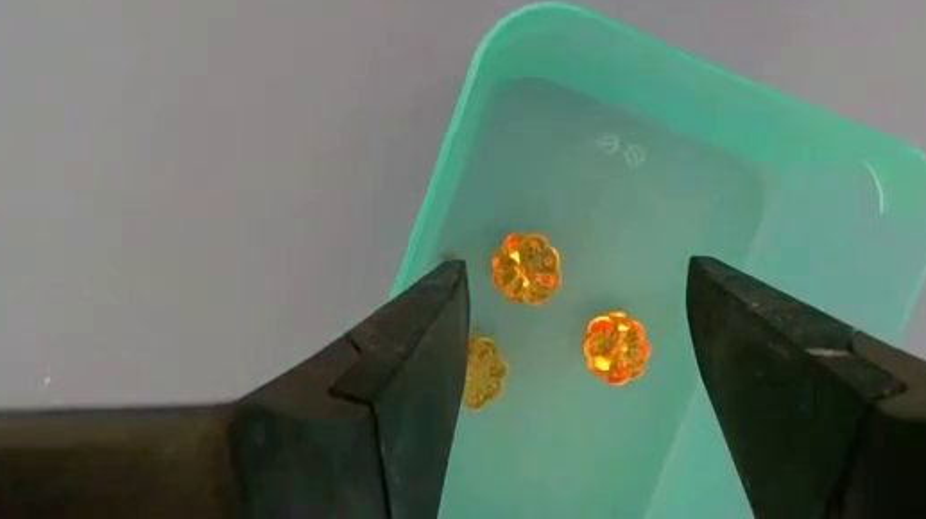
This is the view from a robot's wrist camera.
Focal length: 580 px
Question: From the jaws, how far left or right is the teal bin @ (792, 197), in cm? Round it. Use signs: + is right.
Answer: 8

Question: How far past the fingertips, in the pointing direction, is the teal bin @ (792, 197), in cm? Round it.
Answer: 9

